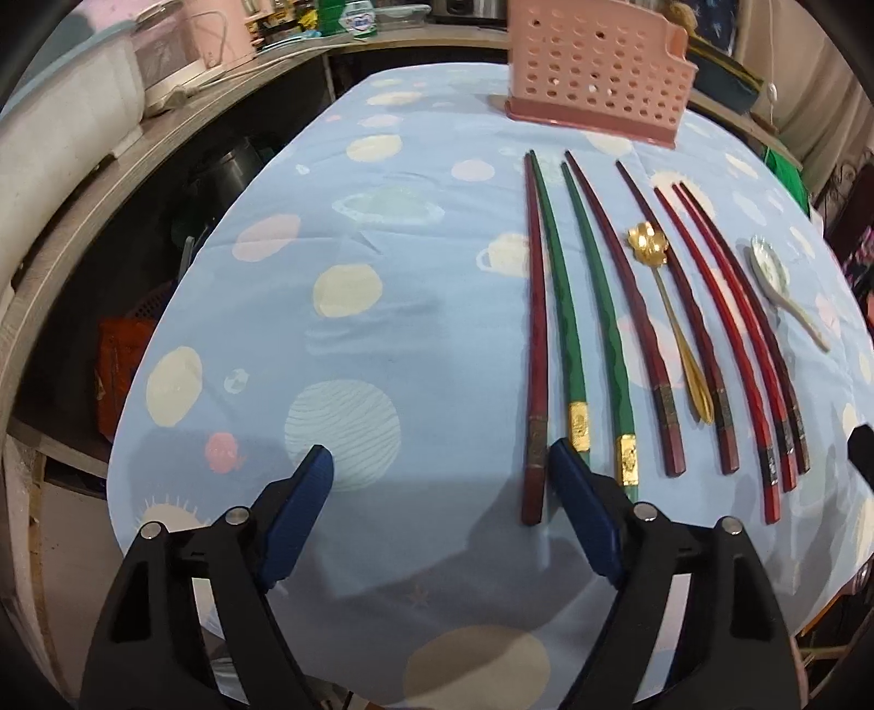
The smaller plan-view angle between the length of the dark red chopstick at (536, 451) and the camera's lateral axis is 82°.
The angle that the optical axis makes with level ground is 62°.
